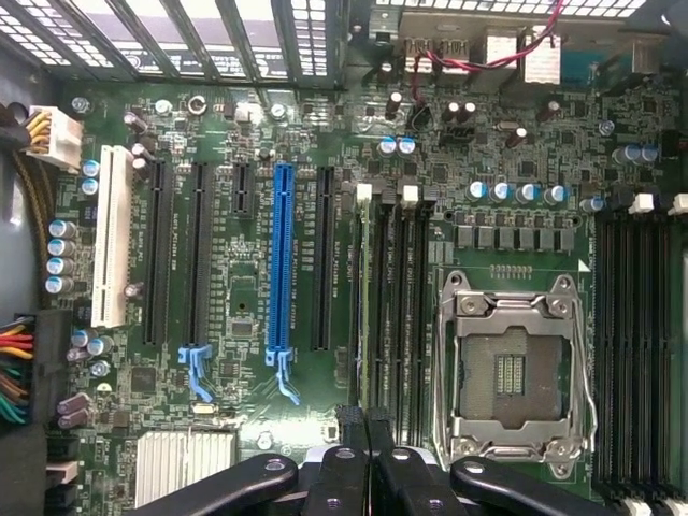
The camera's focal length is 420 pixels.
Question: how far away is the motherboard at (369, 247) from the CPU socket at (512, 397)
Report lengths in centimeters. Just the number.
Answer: 10.3

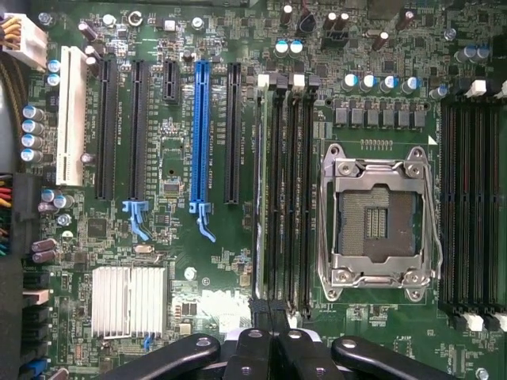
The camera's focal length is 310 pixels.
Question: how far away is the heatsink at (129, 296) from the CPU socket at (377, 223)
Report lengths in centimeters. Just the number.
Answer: 16.5

